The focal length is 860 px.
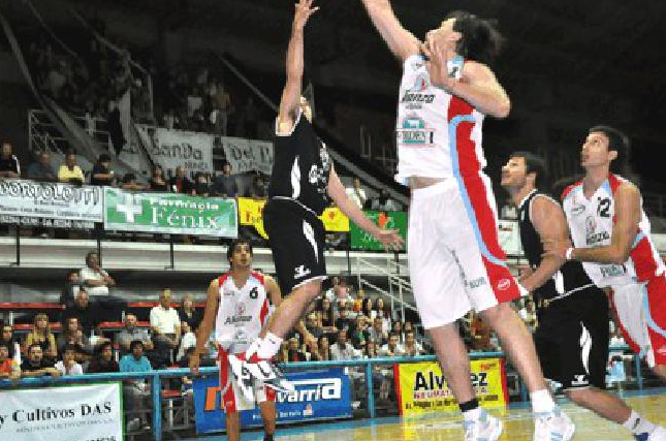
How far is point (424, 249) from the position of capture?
4.38 metres

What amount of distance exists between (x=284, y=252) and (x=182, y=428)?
679 cm

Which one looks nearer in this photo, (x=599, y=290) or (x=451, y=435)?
(x=599, y=290)

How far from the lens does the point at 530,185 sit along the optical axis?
5.64 meters

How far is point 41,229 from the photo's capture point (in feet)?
50.8

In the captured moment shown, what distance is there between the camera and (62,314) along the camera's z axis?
508 inches

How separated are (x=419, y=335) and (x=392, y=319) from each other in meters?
1.08

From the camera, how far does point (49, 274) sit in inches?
644

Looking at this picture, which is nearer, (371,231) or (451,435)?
(371,231)

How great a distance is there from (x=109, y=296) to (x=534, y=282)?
10.2m

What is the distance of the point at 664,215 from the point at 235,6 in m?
19.6

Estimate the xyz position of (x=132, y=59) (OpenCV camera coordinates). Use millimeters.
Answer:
(-5295, -4260, 22831)

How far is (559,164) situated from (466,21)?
2983cm

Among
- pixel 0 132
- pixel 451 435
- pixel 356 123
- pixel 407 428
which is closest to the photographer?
pixel 451 435

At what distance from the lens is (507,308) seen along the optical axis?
4278 millimetres

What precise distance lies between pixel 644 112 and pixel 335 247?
23.1 meters

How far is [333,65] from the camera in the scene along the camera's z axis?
29099 millimetres

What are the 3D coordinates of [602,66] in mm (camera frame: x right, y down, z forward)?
(10409, -5942, 32917)

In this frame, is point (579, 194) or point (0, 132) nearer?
point (579, 194)

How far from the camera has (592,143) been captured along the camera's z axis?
527cm

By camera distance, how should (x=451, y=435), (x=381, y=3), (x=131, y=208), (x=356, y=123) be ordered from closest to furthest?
(x=381, y=3)
(x=451, y=435)
(x=131, y=208)
(x=356, y=123)

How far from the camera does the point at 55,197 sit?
14.3 m

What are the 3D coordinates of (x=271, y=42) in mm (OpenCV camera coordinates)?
(-2006, -5757, 27880)
